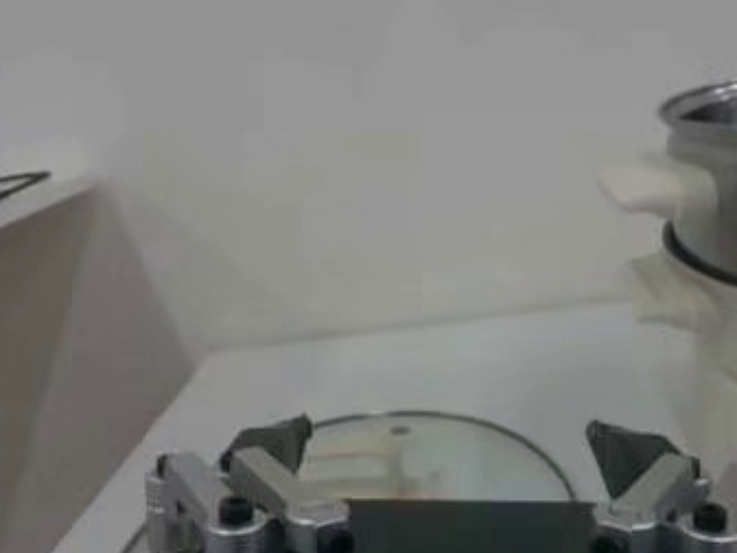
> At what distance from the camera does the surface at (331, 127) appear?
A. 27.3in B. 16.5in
A.
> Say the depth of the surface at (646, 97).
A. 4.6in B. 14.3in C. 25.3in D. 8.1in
C.
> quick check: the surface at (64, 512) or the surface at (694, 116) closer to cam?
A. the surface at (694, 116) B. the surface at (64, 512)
A.
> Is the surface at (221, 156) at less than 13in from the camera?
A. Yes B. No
B.
